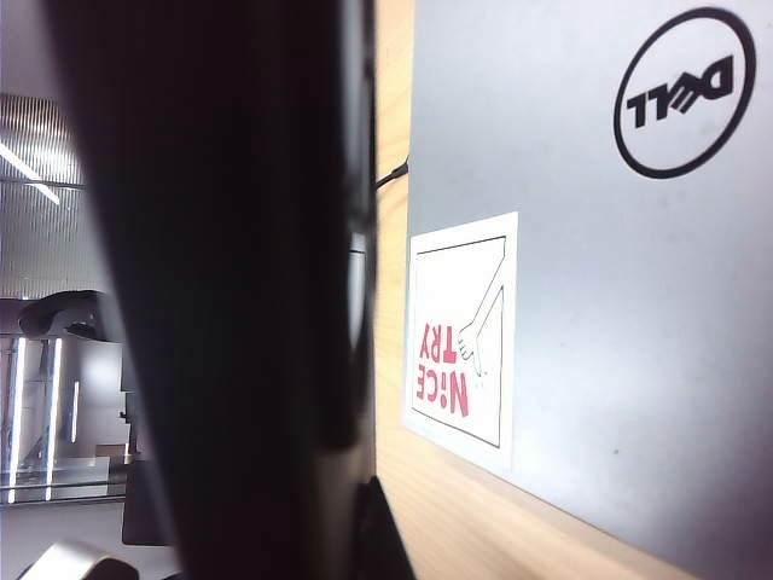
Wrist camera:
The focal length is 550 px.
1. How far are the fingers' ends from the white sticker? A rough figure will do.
Approx. 0.14 metres
